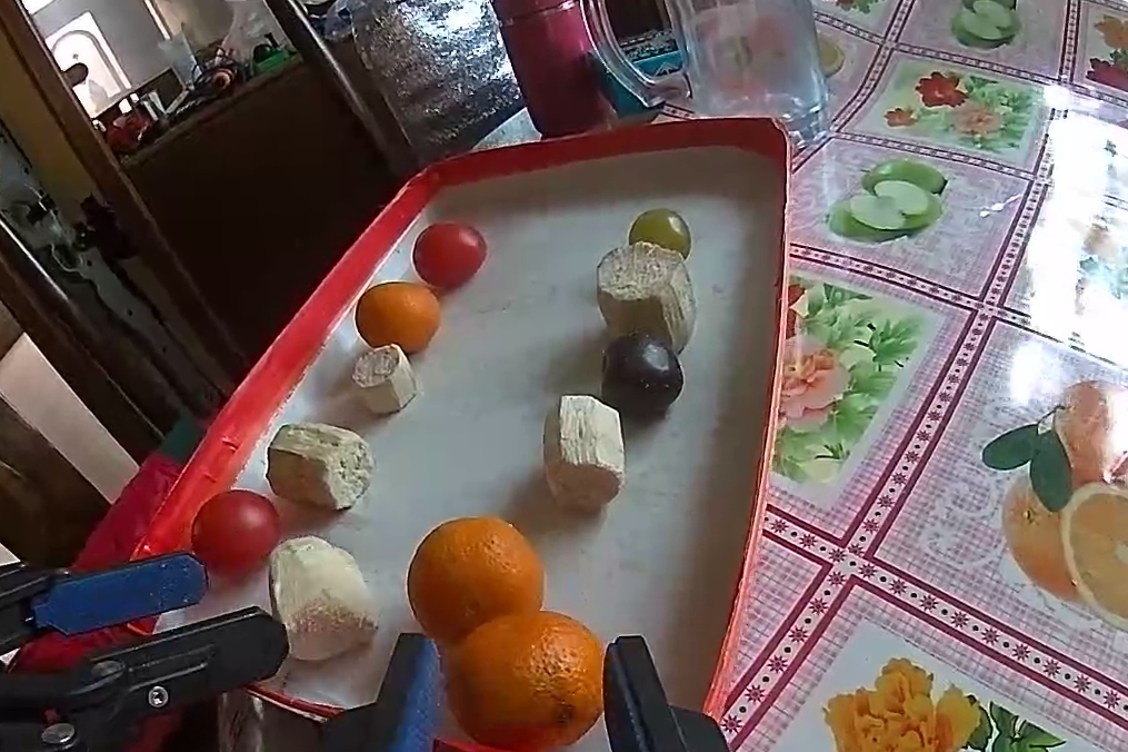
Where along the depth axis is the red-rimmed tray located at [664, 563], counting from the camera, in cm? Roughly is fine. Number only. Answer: 18
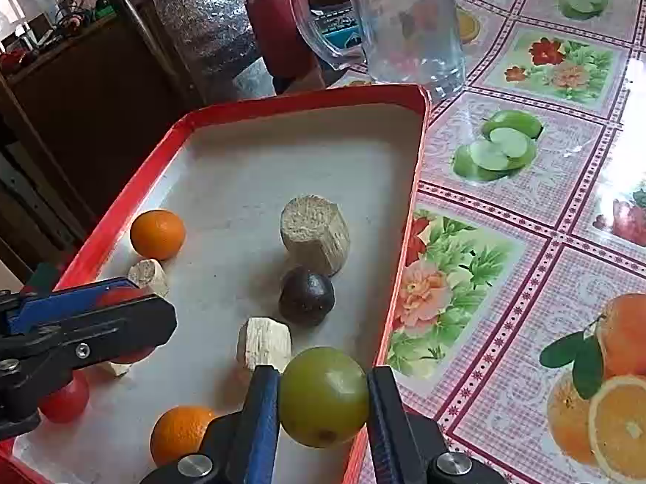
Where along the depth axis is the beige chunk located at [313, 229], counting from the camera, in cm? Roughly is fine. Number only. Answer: 22
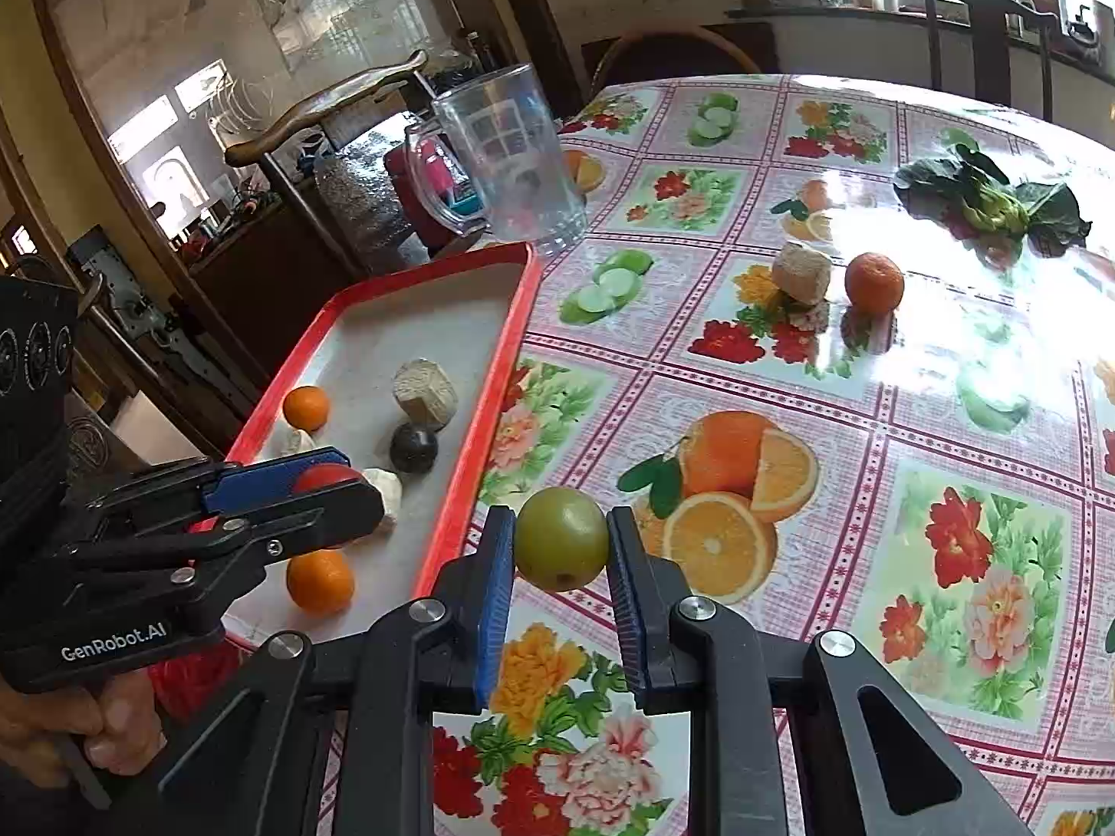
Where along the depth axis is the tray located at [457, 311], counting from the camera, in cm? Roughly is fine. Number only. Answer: 35
